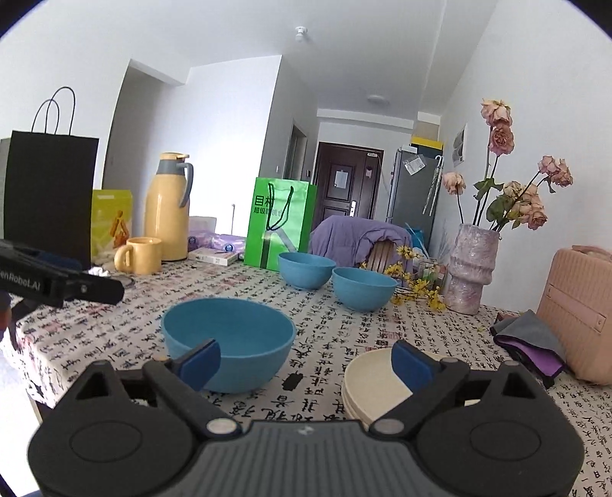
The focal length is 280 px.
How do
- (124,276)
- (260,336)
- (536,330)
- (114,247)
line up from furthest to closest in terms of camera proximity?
(114,247), (124,276), (536,330), (260,336)

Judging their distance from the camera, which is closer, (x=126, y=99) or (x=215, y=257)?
(x=215, y=257)

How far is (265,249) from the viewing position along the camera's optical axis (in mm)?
851

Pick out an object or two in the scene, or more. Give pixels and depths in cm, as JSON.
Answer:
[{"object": "large blue bowl", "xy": [230, 337], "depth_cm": 36.2}]

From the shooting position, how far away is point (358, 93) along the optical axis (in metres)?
3.476

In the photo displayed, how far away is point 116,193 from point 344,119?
4736mm

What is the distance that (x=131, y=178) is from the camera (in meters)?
3.457

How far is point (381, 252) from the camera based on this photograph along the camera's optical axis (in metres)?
1.395

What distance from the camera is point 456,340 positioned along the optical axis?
0.519 metres

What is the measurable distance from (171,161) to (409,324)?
29.93 inches

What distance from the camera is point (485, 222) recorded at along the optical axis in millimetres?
1489

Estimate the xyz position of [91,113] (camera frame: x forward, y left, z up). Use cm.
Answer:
(186.4, 215.8, 162.3)

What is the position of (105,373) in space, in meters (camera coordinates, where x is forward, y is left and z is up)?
(0.068, 0.063, -0.030)

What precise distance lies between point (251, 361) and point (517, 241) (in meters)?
1.272

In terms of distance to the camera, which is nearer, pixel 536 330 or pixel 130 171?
pixel 536 330

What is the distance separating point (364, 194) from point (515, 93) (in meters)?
4.035

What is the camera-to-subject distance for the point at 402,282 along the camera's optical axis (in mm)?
777

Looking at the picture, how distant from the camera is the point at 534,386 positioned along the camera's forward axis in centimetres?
6.1
